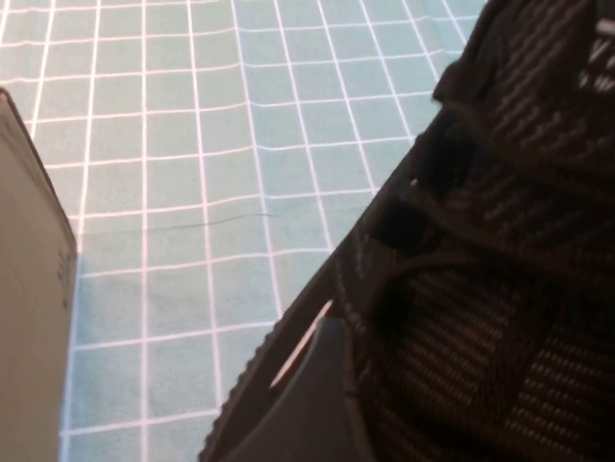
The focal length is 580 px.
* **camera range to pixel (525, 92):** 108 millimetres
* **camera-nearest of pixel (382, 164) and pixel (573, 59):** pixel (573, 59)
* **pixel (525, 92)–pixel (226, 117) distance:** 352 millimetres
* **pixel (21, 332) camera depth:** 250 millimetres
